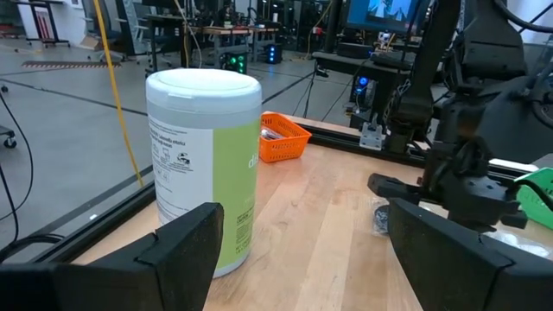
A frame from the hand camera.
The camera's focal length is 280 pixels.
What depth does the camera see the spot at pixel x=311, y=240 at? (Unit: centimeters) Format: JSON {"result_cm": 39.1}
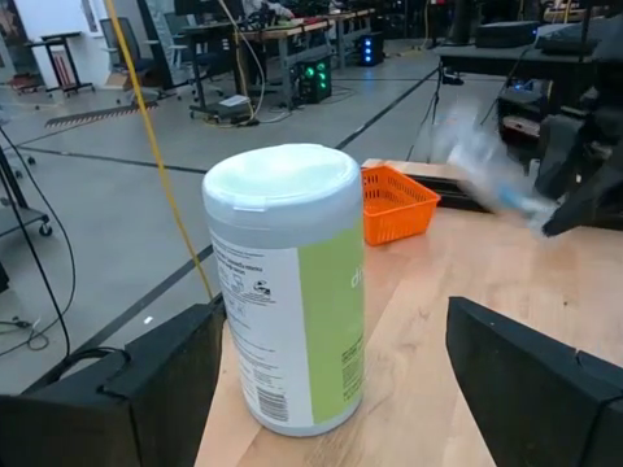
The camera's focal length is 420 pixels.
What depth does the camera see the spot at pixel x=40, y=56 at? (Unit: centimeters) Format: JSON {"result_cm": 607.6}
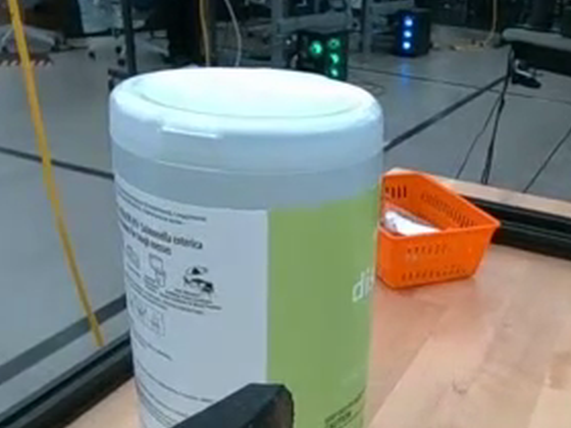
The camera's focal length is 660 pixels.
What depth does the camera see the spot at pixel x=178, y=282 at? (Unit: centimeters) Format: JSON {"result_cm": 25.8}
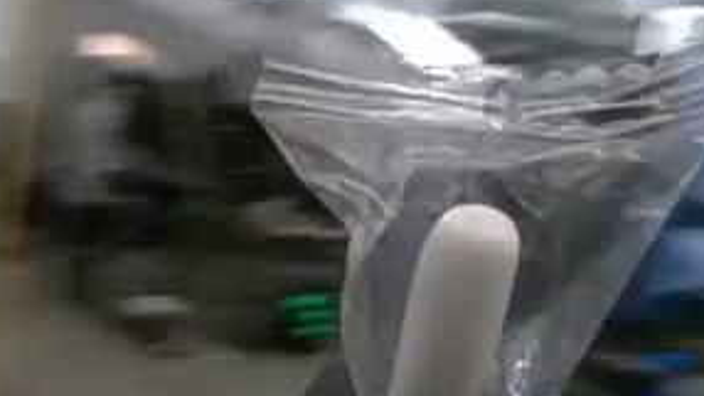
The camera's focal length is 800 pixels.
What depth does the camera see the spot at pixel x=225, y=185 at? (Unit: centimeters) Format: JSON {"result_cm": 462.4}
